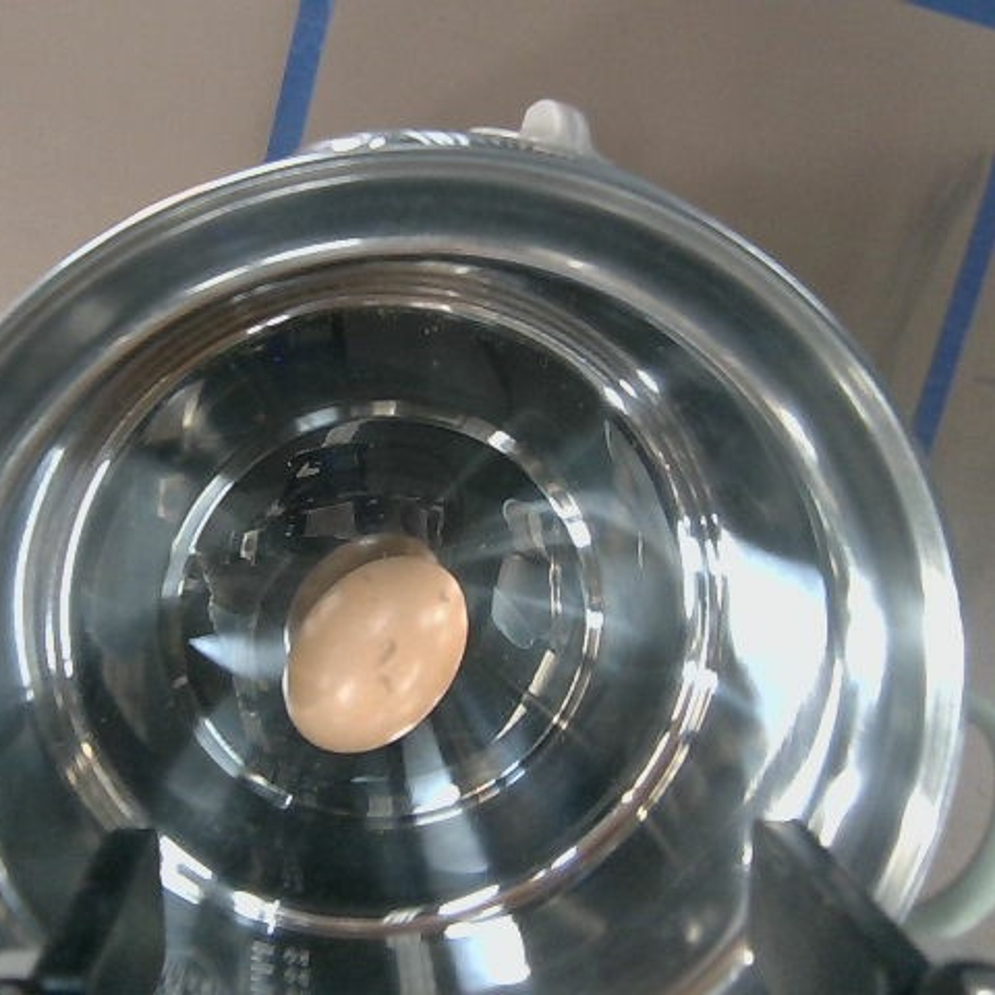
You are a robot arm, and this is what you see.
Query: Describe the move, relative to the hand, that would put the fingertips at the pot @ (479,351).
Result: right 2.1 centimetres, up 8.9 centimetres and forward 14.7 centimetres
